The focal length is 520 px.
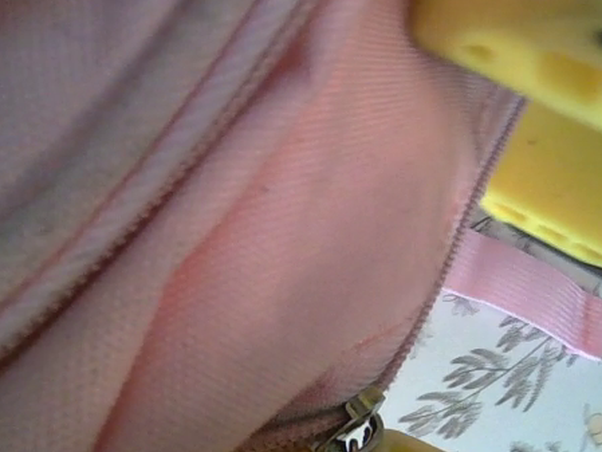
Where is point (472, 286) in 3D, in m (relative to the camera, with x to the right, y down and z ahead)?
(0.063, 0.022, 0.187)

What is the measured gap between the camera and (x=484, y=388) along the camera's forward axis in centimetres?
18.6

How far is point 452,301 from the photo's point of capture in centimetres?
18.6

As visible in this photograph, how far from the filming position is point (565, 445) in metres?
0.195

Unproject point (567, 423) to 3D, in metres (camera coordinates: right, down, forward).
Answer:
(0.108, 0.080, 0.197)

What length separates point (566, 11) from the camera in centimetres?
5.7

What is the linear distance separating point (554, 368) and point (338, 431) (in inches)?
6.06

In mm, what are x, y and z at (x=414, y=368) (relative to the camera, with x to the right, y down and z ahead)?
(40, 50, 178)

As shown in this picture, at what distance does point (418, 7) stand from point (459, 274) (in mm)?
124

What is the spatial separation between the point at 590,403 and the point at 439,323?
0.082 metres

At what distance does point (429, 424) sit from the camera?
0.582ft

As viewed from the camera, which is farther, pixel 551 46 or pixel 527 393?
pixel 527 393

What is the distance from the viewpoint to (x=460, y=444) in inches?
7.09

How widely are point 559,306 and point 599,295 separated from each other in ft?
0.087

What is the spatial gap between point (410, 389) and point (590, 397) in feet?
0.286

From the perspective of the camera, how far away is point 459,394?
0.182 meters

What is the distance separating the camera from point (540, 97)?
0.072 metres

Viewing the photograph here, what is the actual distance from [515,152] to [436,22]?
6.5cm

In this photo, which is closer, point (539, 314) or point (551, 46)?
point (551, 46)

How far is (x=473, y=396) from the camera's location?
18.4 cm
